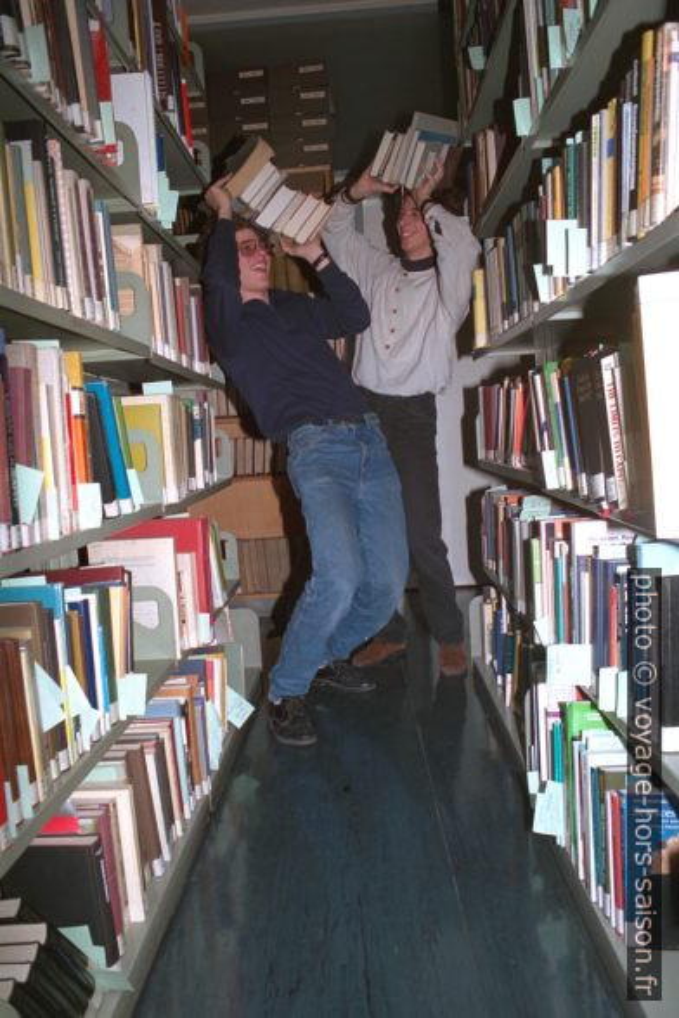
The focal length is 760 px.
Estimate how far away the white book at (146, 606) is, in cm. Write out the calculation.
Edge pixels: (136, 538), (136, 662)
Physical size ≈ 31.3 cm
Size in pixels = 662 − 538 = 124 px
Distance from the camera = focal length × physical size ÷ size in pixels = 760 × 31.3 ÷ 124 = 191.8 cm
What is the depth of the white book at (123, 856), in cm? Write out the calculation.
Edge pixels: (86, 788), (145, 919)
Physical size ≈ 27.9 cm
Size in pixels = √((145 − 86)² + (919 − 788)²) = 144 px
Distance from the camera = focal length × physical size ÷ size in pixels = 760 × 27.9 ÷ 144 = 147.2 cm
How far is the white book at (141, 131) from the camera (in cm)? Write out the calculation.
Edge pixels: (135, 72), (151, 213)
Physical size ≈ 37.4 cm
Size in pixels = √((151 − 135)² + (213 − 72)²) = 142 px
Distance from the camera = focal length × physical size ÷ size in pixels = 760 × 37.4 ÷ 142 = 200.2 cm
